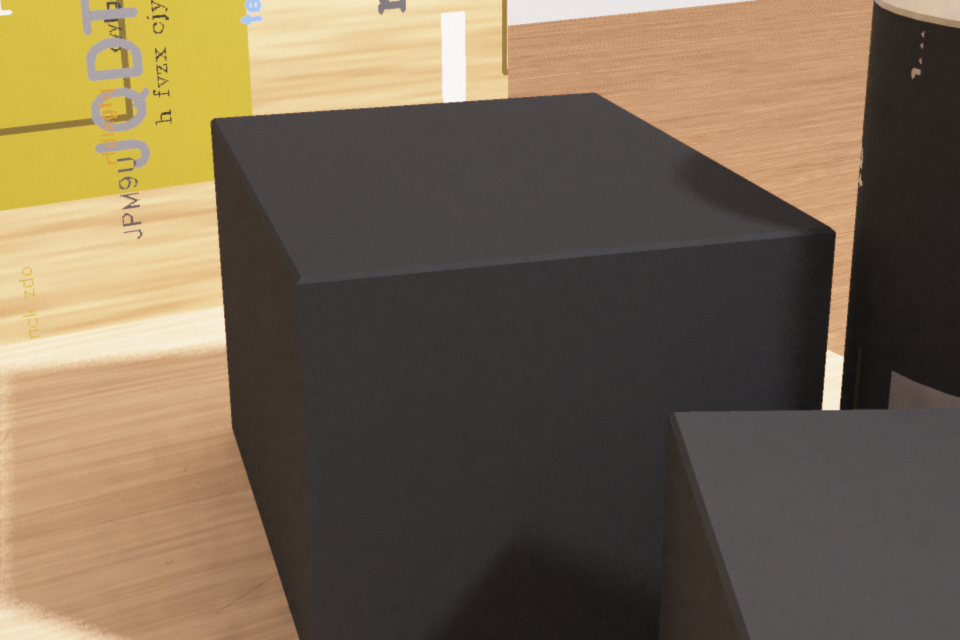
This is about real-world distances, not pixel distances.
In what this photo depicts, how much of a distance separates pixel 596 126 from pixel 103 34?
0.204 meters

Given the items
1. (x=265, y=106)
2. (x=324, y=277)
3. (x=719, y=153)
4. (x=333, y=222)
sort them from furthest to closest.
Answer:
(x=719, y=153) > (x=265, y=106) > (x=333, y=222) > (x=324, y=277)

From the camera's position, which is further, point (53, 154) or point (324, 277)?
point (53, 154)

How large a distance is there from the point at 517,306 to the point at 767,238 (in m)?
0.042

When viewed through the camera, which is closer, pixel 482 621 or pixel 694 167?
pixel 482 621

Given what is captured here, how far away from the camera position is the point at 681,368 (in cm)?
23.9

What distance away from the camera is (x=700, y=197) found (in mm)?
255

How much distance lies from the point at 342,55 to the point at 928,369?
294mm

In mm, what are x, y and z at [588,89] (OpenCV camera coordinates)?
(298, -633, 4126)

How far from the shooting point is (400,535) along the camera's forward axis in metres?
0.235

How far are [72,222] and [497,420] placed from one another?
0.875ft

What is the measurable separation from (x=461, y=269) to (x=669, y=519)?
48mm

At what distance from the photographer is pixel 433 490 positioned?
23.4 cm

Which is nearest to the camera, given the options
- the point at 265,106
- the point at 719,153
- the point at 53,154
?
the point at 53,154

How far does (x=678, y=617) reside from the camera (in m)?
0.213

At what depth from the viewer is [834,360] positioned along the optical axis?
1.241 ft

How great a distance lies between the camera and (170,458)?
328 mm

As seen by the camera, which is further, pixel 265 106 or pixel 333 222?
pixel 265 106

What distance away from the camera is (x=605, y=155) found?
0.928 feet

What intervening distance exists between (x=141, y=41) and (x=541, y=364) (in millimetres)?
267

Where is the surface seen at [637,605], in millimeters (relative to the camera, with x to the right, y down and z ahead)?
(26, 48, 252)

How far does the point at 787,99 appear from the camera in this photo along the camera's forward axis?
398.6 cm

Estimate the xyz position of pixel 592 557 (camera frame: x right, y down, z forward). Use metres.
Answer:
(0.018, 0.039, 0.247)
